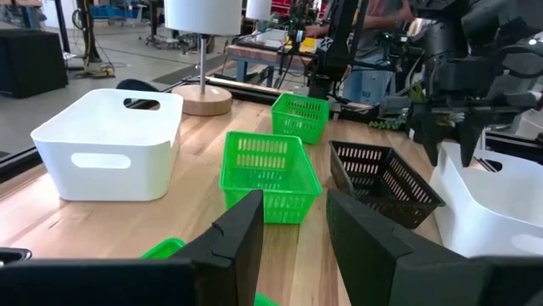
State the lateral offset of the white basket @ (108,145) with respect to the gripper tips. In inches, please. 7.4 to the left
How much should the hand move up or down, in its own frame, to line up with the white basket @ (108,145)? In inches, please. 1.4 down
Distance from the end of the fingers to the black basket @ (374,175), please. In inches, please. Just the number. 15.4
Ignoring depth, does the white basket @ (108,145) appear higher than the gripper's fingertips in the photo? yes
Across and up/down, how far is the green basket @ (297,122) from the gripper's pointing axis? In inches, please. 1.4 to the right; 2.8 down
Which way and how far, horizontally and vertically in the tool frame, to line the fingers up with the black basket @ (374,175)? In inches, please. 6.3 to the right; 5.4 down
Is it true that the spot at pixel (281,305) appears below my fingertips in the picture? yes
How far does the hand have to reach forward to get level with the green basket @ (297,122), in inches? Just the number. 17.2
